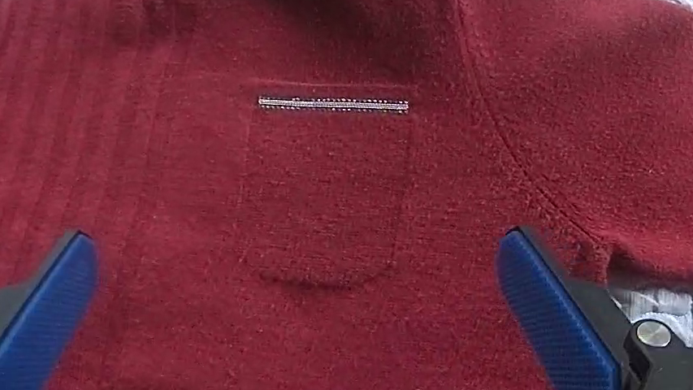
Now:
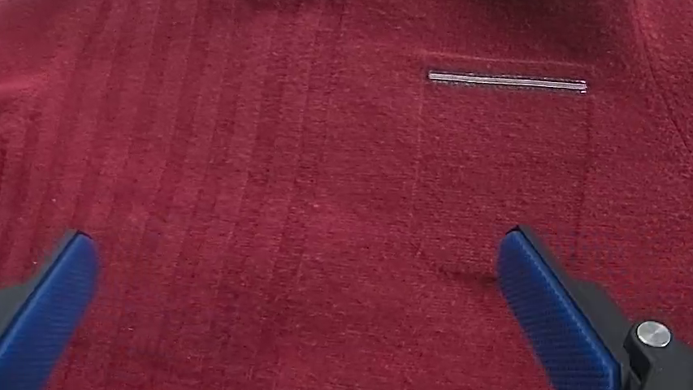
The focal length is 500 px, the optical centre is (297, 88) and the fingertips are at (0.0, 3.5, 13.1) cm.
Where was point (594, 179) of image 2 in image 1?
[412, 194]
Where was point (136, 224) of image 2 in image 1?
[17, 233]
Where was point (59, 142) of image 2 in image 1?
out of view
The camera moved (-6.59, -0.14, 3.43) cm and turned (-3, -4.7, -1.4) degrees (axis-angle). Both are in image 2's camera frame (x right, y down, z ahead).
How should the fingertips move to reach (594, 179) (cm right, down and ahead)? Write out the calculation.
Match in image 1: (412, 194)
Lens distortion: too large to triangulate
Depth ≈ 20.7 cm
Right of the camera ≈ 14.3 cm
Down from the camera ≈ 4.4 cm
Offset = (right, down, depth) − fingertips = (14.3, 4.4, 20.7) − (0.0, 3.5, 13.1) = (14.3, 0.9, 7.6) cm
Is that point where the fingertips would close? no
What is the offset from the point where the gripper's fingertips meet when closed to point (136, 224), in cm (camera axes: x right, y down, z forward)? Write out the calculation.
Match in image 1: (17, 233)
Lens distortion: too large to triangulate
Depth ≈ 24.2 cm
Right of the camera ≈ -8.3 cm
Down from the camera ≈ 7.0 cm
Offset = (right, down, depth) − fingertips = (-8.3, 7.0, 24.2) − (0.0, 3.5, 13.1) = (-8.3, 3.5, 11.1) cm
Is that point where the fingertips would close? no
